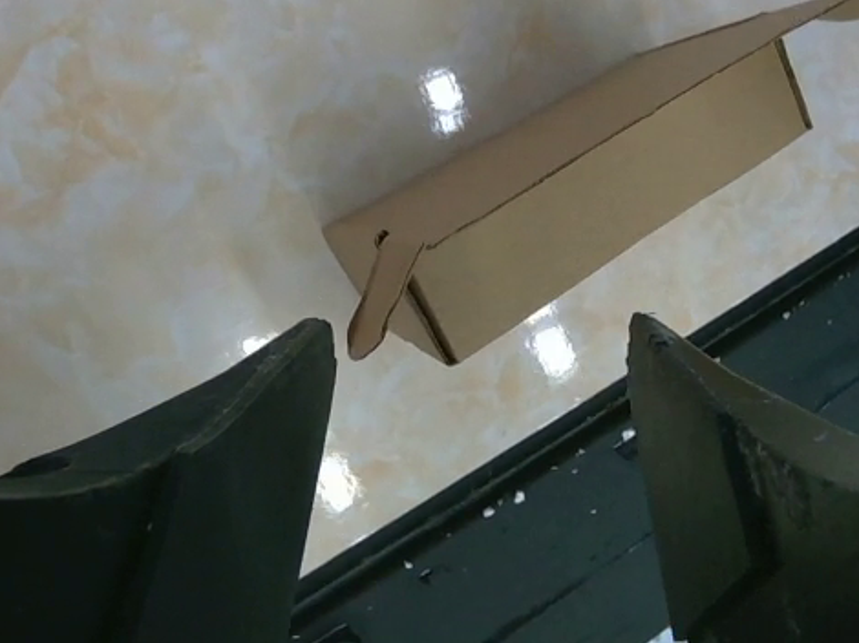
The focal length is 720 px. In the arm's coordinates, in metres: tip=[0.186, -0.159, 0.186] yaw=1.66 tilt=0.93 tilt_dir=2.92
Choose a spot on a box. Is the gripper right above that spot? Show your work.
Box: at (457, 254)
Spot straight below the gripper: (333, 288)
Error right in the image: about 0.025 m
Error up in the image: about 0.016 m
Image right, in the arm's axes = (cos(yaw), sin(yaw)) = (cos(1.66), sin(1.66)) = (-0.089, 0.996)
Image up, in the arm's axes = (-sin(yaw), cos(yaw)) = (-0.996, -0.089)
Move = error right * image right + error up * image up = 0.025 * (-0.089, 0.996) + 0.016 * (-0.996, -0.089) = (-0.018, 0.023) m
Goal = tip + move = (0.186, -0.159) + (-0.018, 0.023) = (0.168, -0.136) m
Distance to move = sqrt((-0.018)^2 + 0.023^2) = 0.029 m
Lined up (within 0.02 m)? 0.029 >= 0.02, so no
